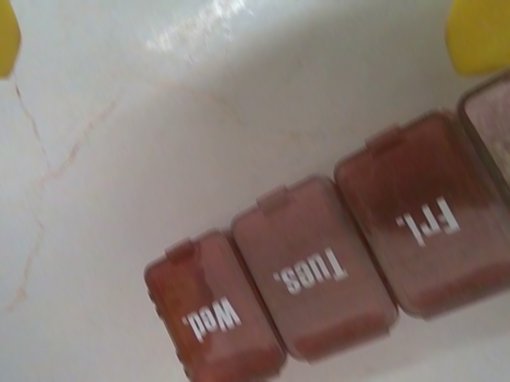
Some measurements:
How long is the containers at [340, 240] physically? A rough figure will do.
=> 4 cm.
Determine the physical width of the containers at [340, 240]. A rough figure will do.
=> 3 cm.
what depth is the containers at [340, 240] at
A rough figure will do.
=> 10 cm.
